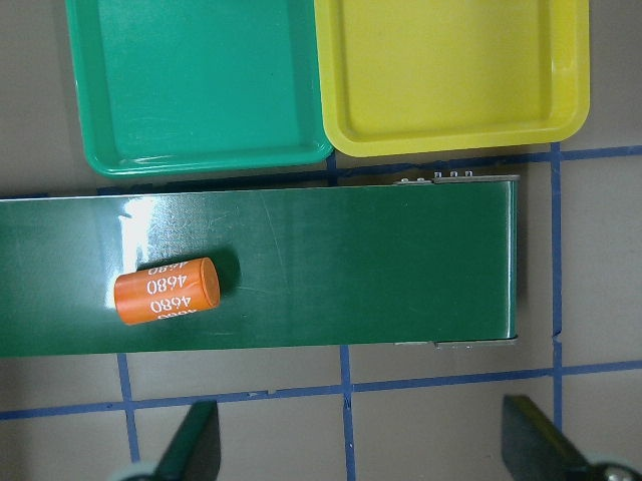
Query: What's the spacing between the jaw tips and the orange cylinder at pixel [182, 288]?
Result: 28.6 cm
